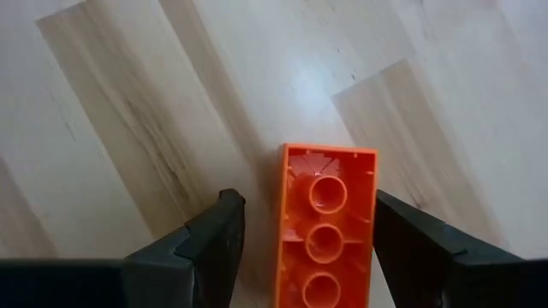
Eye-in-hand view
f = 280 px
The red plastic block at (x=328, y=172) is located 0.8 inches from the end effector's fingertips.
